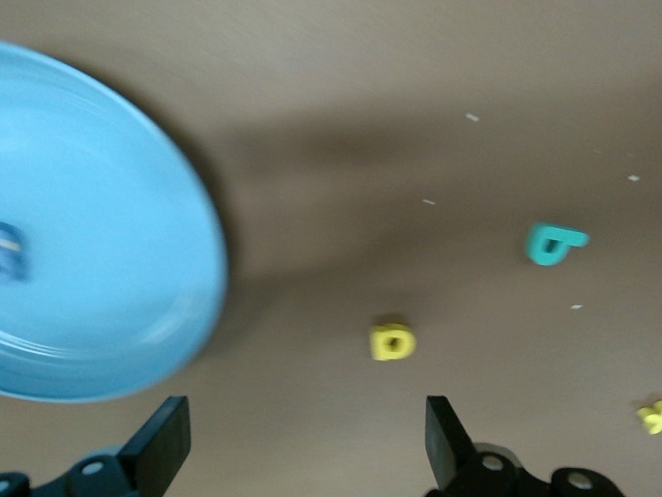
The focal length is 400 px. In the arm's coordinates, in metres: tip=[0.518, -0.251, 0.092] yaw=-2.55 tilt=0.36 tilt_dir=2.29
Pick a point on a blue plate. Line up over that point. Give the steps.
Blue plate: pixel (114, 264)
Spot straight below the gripper: (309, 287)
Gap right in the picture ~ -0.111 m
Gap up in the picture ~ 0.025 m
Picture right, in the arm's axes = (cos(yaw), sin(yaw)) = (cos(-2.55), sin(-2.55)) = (-0.830, -0.558)
Picture up, in the arm's axes = (-sin(yaw), cos(yaw)) = (0.558, -0.830)
Move = gap right * picture right + gap up * picture up = -0.111 * (-0.830, -0.558) + 0.025 * (0.558, -0.830) = (0.106, 0.041) m
New position = tip + move = (0.518, -0.251) + (0.106, 0.041) = (0.624, -0.210) m
Distance to move = sqrt(0.106**2 + 0.041**2) = 0.114 m
Lined up to begin with (within 0.02 m)? 0.114 >= 0.02, so no
